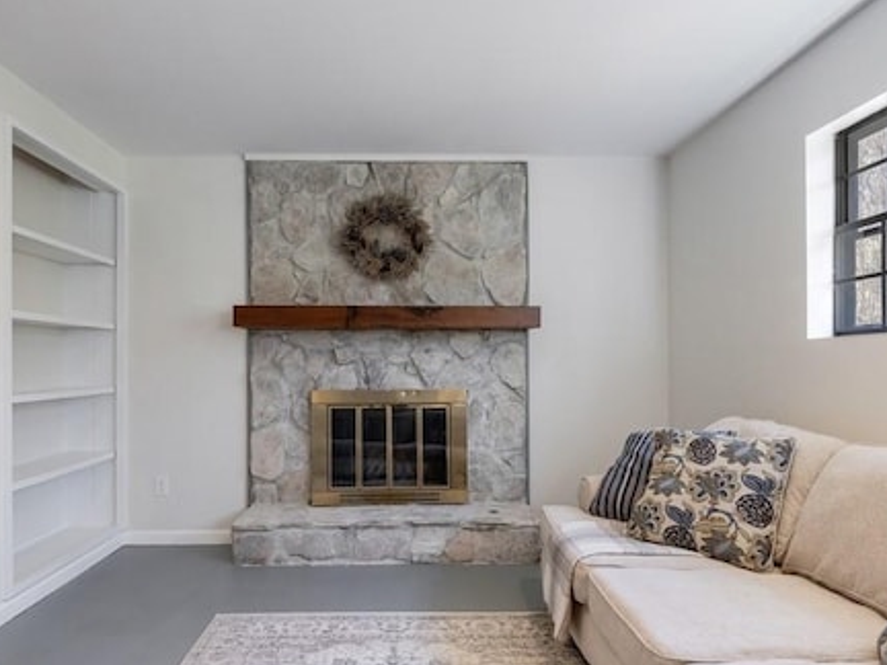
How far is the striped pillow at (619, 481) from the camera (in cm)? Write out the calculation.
Endpoints: (646, 430), (606, 519)
Actual size ≈ 40.8 cm
Size in pixels = √((646 - 606)² + (519 - 430)²) = 98 px
Focal length ≈ 570 px
Depth = focal length × actual size / size in pixels = 570 × 40.8 / 98 = 237.3 cm
